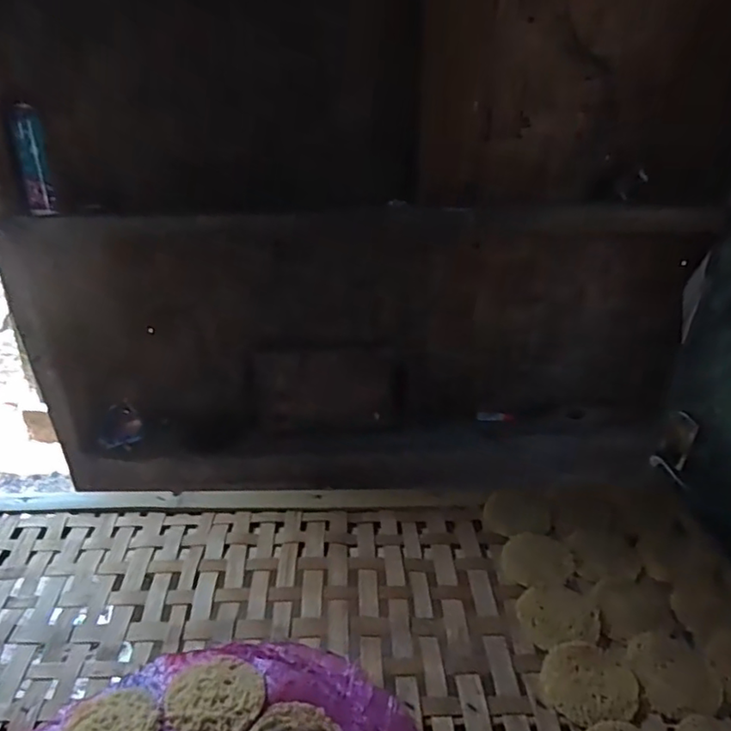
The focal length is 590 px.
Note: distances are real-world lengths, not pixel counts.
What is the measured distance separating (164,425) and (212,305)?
9.20 inches

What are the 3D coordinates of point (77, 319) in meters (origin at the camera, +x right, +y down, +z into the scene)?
(-0.460, -0.073, 0.937)

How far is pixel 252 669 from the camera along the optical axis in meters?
0.49

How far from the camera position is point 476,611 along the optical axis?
59.9 cm

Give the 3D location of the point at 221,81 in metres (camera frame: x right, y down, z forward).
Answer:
(-0.195, -0.383, 0.814)

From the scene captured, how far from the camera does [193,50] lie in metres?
0.79

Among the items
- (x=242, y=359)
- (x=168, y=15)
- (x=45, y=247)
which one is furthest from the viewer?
(x=242, y=359)

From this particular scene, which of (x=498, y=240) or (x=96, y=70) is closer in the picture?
(x=96, y=70)

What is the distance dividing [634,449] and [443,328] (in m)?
0.36

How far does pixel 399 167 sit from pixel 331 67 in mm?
158

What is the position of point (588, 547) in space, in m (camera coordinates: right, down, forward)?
(0.250, 0.205, 0.656)

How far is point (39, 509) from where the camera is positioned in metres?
0.73

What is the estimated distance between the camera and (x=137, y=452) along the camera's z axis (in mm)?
1008

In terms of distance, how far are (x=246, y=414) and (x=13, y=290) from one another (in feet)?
1.30

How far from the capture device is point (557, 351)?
1.02 meters

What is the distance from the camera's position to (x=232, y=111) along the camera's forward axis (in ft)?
2.73

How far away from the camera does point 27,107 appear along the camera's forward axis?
759 mm

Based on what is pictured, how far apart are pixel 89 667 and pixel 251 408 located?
19.73 inches

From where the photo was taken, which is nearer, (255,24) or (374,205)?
(255,24)

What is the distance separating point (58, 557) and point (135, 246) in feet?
1.54

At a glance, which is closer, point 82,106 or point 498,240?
point 82,106

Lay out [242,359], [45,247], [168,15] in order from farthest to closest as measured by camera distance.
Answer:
[242,359]
[45,247]
[168,15]

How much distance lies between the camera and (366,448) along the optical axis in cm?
101.6
